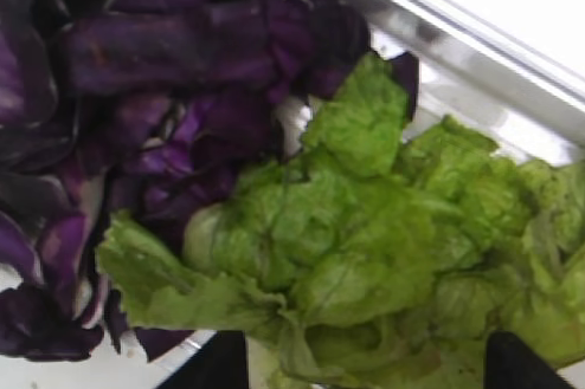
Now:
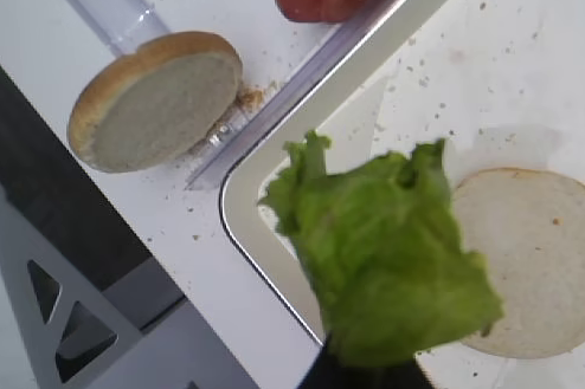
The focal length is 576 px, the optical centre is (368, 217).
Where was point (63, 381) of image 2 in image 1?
out of view
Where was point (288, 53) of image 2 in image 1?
out of view
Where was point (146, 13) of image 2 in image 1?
out of view
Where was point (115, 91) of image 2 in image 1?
out of view
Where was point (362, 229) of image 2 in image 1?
moved
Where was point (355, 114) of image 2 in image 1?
out of view
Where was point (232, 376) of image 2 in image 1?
out of view
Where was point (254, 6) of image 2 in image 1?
out of view
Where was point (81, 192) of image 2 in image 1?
out of view
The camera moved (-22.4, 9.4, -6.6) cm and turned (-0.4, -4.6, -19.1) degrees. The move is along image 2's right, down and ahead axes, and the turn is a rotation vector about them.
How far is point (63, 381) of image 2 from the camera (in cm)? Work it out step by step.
Same point in image 1: out of view, so can't triangulate
Depth ≈ 47.4 cm
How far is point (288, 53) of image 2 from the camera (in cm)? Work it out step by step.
Same point in image 1: out of view, so can't triangulate
Depth ≈ 31.0 cm
